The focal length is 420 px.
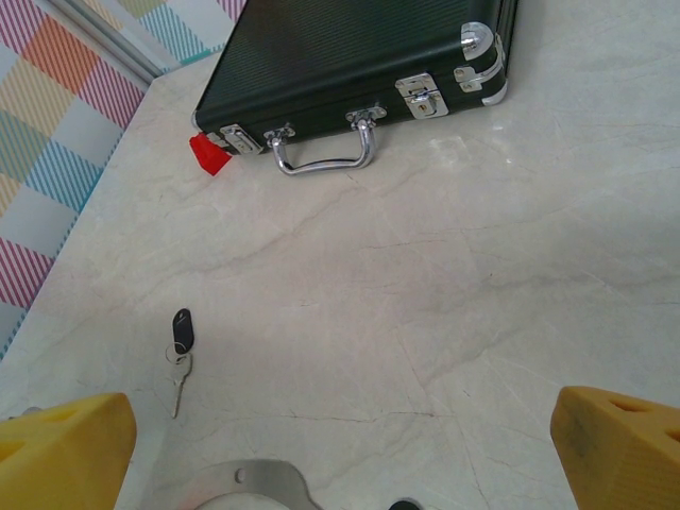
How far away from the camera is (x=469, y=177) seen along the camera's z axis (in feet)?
0.94

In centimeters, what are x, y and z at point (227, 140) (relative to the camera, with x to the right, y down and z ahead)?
(-10.7, -11.6, 41.6)

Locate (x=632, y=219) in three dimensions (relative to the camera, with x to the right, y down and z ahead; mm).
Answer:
(159, -20, 220)

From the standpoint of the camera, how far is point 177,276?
1.408 feet

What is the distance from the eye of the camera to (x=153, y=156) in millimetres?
593

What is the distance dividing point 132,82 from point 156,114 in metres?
0.17

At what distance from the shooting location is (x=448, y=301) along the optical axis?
0.26 metres

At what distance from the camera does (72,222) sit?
2.295 ft

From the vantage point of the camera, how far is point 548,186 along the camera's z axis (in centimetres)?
25.3

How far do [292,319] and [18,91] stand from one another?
62.8 cm

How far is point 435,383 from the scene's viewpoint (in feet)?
0.79

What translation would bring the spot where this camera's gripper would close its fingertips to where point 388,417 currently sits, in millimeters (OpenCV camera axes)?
(30, 60, 154)

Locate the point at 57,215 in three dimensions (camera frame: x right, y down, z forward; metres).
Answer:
(-0.456, -0.068, 0.682)

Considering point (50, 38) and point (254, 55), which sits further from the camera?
point (50, 38)

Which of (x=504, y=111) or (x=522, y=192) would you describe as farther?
(x=504, y=111)

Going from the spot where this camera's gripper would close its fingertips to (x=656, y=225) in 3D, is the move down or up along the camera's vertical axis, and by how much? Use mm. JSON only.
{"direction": "up", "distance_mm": 51}

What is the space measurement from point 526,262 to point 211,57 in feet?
1.89

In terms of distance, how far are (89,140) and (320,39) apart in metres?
0.56

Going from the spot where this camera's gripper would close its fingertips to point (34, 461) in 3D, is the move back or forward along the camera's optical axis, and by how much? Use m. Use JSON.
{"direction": "back", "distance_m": 0.027}

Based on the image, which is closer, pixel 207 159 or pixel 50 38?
pixel 207 159

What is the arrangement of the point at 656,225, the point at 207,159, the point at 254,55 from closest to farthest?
the point at 656,225 < the point at 254,55 < the point at 207,159

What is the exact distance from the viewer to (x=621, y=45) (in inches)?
10.52

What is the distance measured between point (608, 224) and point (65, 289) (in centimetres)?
62.2

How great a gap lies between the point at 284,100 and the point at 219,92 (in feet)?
0.33

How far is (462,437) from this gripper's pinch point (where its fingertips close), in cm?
15.6

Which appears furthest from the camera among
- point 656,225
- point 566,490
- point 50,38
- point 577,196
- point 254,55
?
point 50,38

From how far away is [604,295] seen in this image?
212mm
